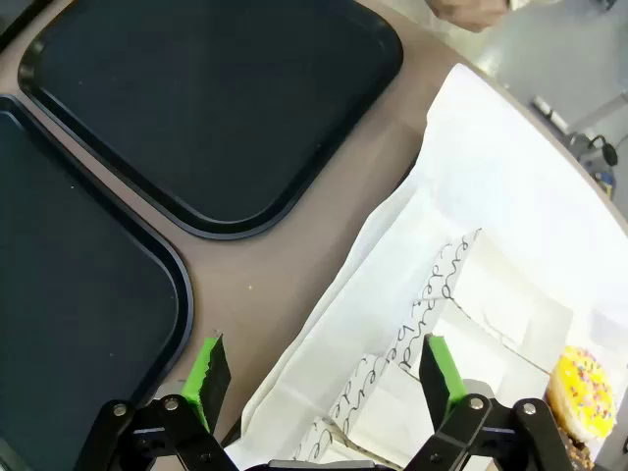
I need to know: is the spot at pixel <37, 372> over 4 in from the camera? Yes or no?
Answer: yes
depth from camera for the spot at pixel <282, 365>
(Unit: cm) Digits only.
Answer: 20.3
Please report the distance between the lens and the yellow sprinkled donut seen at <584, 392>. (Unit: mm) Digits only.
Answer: 195
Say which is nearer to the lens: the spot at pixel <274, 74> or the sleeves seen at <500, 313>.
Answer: sleeves seen at <500, 313>
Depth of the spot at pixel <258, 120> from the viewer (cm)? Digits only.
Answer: 26.7
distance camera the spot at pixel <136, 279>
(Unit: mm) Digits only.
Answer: 236
